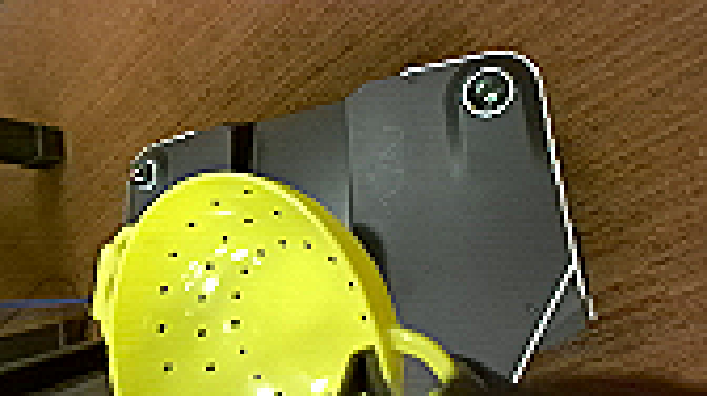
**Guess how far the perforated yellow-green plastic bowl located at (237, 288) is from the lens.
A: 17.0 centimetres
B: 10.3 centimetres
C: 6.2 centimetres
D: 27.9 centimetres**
A: 17.0 centimetres

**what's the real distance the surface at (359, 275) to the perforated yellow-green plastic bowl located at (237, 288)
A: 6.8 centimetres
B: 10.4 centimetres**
A: 6.8 centimetres

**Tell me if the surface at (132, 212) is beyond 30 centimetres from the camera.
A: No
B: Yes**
B: Yes

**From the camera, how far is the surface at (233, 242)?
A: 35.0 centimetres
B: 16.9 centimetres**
B: 16.9 centimetres

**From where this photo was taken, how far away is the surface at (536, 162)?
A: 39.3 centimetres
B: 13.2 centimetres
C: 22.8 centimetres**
A: 39.3 centimetres

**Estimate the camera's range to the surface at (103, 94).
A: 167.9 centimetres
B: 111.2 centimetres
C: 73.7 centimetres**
B: 111.2 centimetres

